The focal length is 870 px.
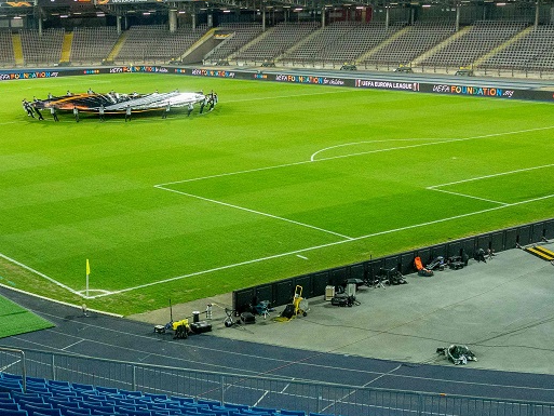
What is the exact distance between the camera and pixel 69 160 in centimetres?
4835

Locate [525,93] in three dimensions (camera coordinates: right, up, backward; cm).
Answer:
(2199, 1013, -7645)

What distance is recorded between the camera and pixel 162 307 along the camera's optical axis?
25487mm

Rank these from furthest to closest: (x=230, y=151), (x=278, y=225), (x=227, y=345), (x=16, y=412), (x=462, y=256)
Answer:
1. (x=230, y=151)
2. (x=278, y=225)
3. (x=462, y=256)
4. (x=227, y=345)
5. (x=16, y=412)

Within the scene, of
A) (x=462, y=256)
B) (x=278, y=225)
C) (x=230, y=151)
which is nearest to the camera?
(x=462, y=256)

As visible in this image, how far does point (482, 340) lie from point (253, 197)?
1834 centimetres

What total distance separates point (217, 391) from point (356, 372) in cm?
340

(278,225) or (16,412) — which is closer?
(16,412)

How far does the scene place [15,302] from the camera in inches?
1029

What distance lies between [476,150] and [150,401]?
38.0 metres

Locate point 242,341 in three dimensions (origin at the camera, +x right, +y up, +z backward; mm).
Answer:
(-914, -3546, -22825)

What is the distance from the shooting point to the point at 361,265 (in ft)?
87.8

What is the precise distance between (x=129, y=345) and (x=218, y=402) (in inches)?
214

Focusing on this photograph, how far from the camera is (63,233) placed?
33.5 meters

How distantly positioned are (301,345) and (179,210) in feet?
51.1

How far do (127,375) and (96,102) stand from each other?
47215 mm

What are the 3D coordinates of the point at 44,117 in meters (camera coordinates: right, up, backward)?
(-17.66, 6.89, -66.61)

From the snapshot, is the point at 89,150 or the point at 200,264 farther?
the point at 89,150

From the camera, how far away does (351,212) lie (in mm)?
36575

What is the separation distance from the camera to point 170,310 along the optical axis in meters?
24.8

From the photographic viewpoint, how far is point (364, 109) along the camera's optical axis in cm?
6948

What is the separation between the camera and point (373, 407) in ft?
60.7

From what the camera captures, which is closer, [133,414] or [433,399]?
[133,414]
